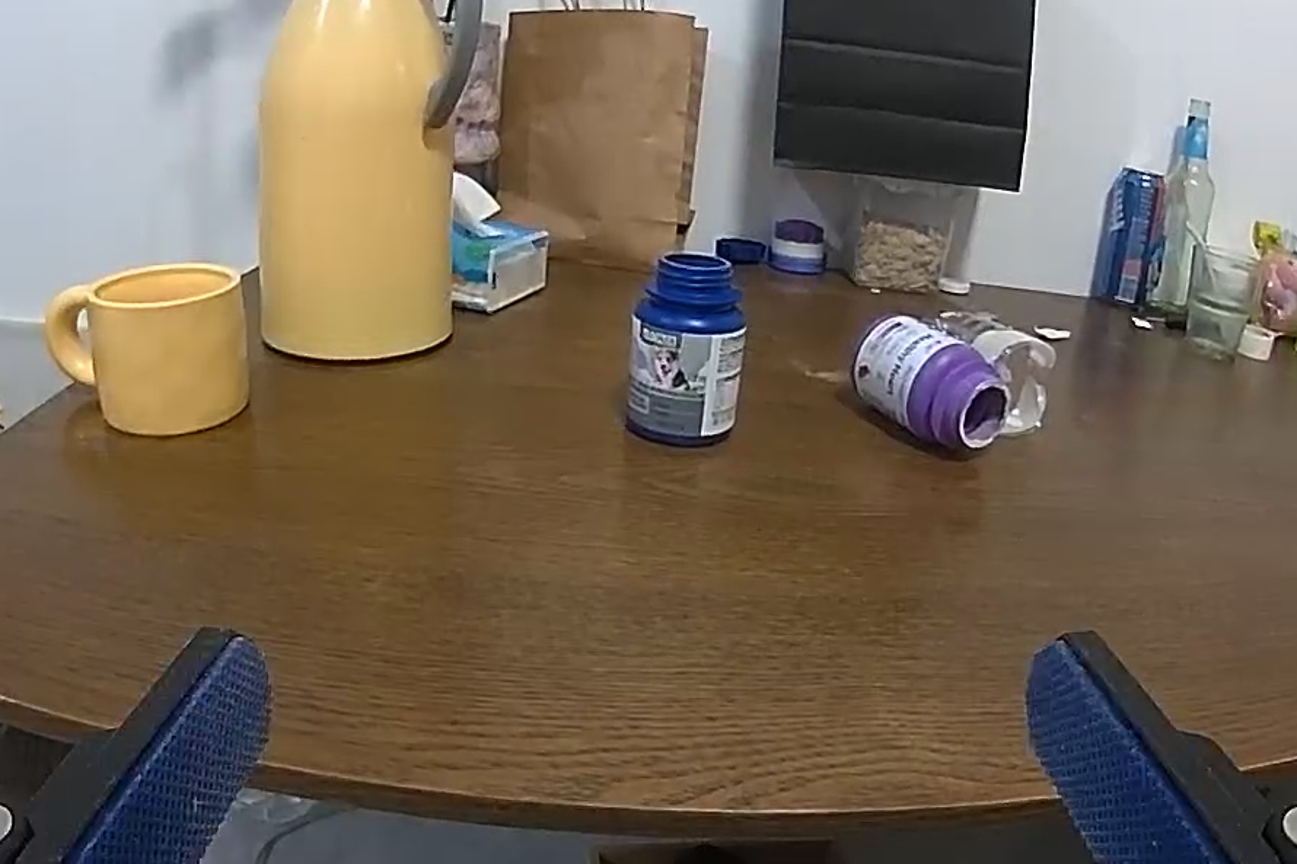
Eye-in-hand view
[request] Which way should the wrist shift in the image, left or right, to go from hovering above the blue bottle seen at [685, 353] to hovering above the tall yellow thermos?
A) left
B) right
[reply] A
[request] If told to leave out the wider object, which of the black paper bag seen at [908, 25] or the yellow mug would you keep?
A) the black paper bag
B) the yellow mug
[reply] B
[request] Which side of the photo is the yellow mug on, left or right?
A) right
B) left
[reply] B
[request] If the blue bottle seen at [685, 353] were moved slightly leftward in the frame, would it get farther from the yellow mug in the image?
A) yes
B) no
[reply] B
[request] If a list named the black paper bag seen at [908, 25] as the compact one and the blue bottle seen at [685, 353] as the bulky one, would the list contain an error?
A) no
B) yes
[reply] B
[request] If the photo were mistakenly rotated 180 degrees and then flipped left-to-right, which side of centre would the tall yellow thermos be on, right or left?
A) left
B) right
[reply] A
